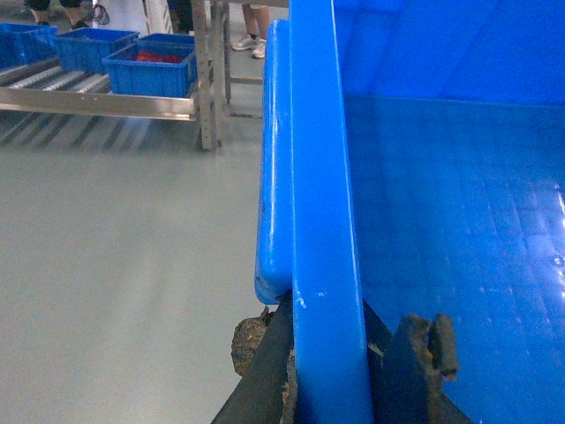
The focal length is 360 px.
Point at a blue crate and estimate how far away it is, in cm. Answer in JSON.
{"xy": [138, 79], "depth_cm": 149.2}
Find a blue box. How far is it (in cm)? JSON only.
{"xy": [30, 44], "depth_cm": 189.4}
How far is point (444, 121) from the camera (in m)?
0.30
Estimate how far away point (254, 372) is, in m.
0.07
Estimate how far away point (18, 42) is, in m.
1.84
